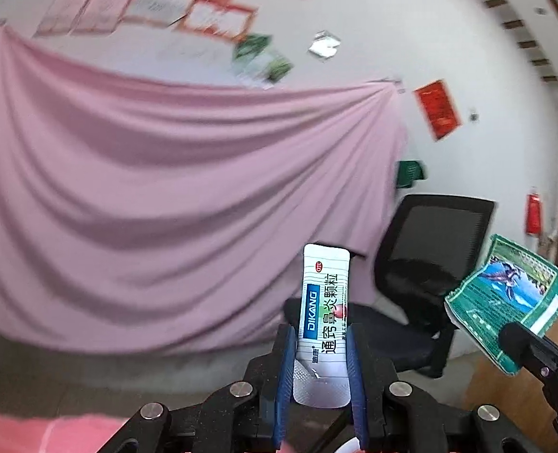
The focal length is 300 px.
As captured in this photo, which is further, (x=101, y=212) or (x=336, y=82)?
(x=336, y=82)

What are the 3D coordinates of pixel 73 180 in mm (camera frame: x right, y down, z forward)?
(-669, -165, 778)

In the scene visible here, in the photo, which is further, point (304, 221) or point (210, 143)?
point (304, 221)

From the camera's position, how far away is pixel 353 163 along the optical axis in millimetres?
1168

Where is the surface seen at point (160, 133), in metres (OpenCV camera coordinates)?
(-0.394, -0.312, 0.888)

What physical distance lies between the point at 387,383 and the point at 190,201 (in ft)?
3.090

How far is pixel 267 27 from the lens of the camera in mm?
1029

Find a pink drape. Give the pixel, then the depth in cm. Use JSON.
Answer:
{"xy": [147, 223], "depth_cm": 88.7}

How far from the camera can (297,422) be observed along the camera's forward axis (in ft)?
3.131

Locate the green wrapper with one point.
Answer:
(507,294)

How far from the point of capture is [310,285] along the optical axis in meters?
0.129

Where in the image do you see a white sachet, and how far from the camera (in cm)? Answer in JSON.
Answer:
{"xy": [323, 313], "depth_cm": 12.0}

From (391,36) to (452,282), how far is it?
1.304m

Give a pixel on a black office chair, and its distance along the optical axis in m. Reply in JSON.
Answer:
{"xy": [426, 280], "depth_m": 0.896}

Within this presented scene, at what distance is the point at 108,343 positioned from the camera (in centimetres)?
83.6

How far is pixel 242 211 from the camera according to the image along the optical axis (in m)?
1.025

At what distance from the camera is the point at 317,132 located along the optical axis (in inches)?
43.99

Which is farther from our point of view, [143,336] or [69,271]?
[143,336]

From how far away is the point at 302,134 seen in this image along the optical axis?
3.598 feet

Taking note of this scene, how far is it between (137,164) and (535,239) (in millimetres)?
3246

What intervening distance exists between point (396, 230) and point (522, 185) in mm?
1881
